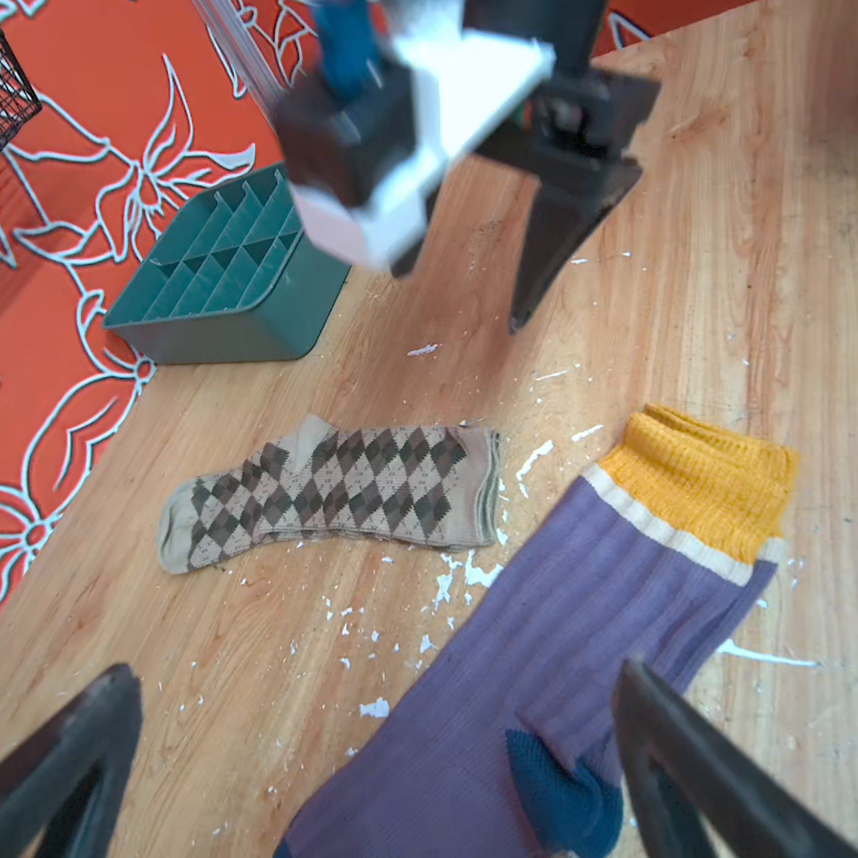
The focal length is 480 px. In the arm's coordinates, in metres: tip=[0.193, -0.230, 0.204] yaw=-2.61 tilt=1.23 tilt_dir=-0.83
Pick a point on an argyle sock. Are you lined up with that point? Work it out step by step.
Argyle sock: at (399, 482)
Spot straight below the gripper: (562, 777)
Offset right in the image ≈ -0.073 m
Offset up in the image ≈ 0.167 m
Image right, in the arm's axes = (cos(yaw), sin(yaw)) = (cos(-2.61), sin(-2.61)) = (-0.862, -0.507)
Image up, in the arm's axes = (-sin(yaw), cos(yaw)) = (0.507, -0.862)
Move = offset right · image right + offset up · image up = -0.073 · (-0.862, -0.507) + 0.167 · (0.507, -0.862) = (0.148, -0.107) m
Target = tip + move = (0.193, -0.230) + (0.148, -0.107) = (0.341, -0.337) m
Length of the move = √(0.148² + (-0.107)²) = 0.183 m
Lined up (within 0.02 m)? 0.183 ≥ 0.02, so no
